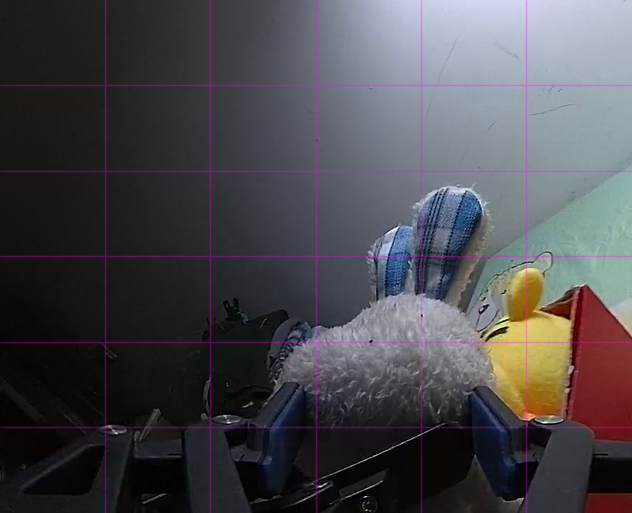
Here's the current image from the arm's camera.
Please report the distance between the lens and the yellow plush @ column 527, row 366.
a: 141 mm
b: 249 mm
b
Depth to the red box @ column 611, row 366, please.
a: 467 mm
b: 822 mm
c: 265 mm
c
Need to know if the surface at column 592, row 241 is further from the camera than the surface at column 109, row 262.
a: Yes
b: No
b
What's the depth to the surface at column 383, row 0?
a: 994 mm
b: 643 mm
b
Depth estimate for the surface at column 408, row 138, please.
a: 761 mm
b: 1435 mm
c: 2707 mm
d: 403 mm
a
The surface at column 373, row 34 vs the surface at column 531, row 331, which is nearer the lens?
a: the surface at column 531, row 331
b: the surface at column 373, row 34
a
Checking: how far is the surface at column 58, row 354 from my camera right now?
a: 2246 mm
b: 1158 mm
a
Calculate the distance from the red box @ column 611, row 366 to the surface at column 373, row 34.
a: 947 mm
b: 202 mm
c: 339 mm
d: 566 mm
d
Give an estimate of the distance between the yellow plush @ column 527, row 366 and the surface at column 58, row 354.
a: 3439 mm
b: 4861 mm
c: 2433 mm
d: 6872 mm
c
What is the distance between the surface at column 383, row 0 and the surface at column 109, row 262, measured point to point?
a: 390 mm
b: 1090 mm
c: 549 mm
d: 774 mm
b
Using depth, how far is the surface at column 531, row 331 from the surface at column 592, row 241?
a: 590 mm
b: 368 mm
b
